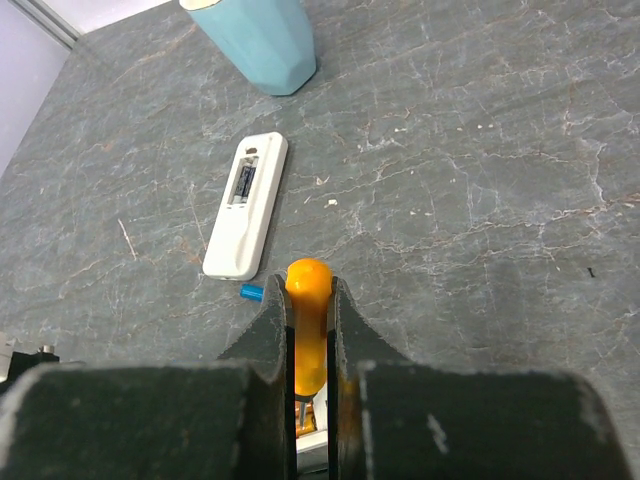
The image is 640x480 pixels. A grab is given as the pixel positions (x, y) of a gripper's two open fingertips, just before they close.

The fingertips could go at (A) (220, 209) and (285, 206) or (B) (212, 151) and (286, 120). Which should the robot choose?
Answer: A

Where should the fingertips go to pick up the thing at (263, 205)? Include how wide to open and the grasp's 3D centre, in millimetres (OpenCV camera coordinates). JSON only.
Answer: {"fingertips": [[210, 227], [293, 194]], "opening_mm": 84, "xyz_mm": [-57, -24, 329]}

